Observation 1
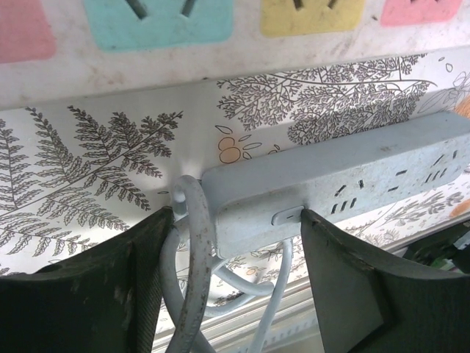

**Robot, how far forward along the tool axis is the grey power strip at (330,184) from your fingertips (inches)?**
0.3 inches.

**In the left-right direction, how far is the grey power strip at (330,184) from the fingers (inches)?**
1.9 inches to the right, approximately.

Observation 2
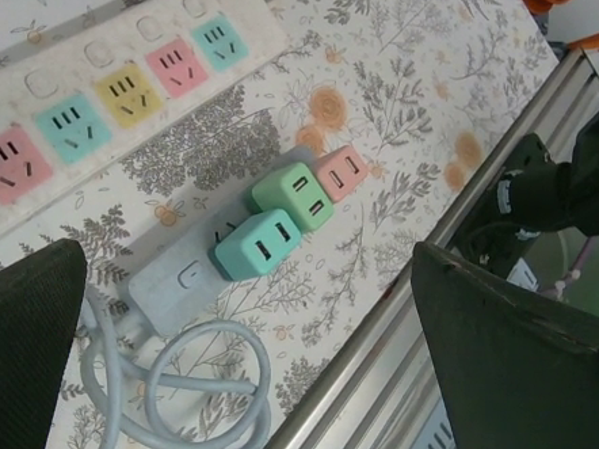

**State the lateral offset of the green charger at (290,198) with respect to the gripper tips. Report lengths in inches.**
1.1 inches to the right to line up with the green charger at (290,198).

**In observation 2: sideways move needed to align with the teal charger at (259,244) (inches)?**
About 0.3 inches to the right, I think.

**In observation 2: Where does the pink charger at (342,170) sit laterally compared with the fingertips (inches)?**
About 2.4 inches to the right, I think.

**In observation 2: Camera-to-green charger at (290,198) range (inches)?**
It's about 12.5 inches away.

